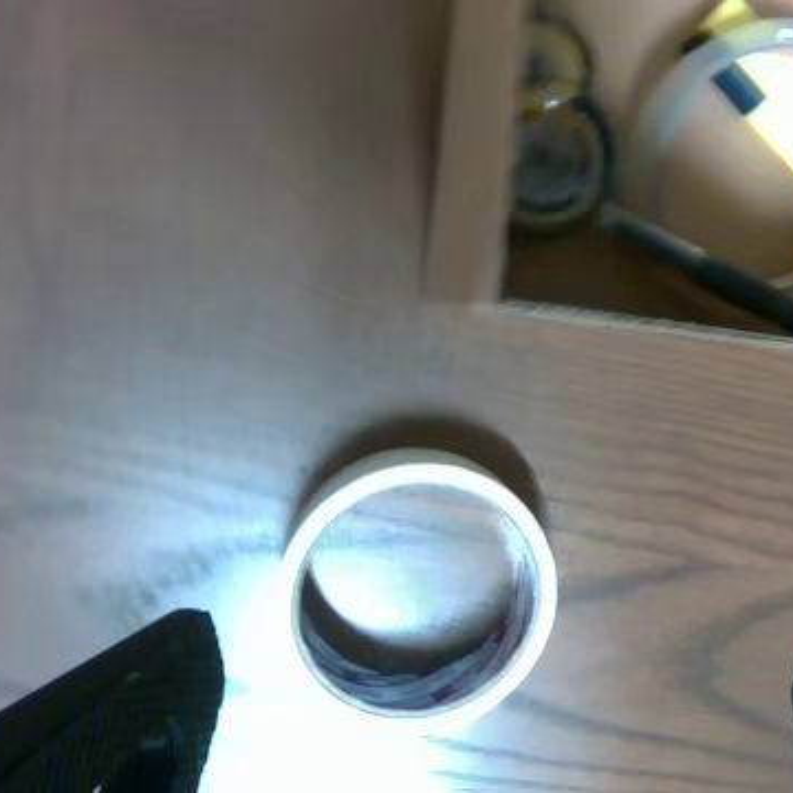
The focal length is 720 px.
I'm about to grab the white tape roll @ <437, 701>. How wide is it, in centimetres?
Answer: 9.2
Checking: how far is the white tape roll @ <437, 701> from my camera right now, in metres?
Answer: 0.240
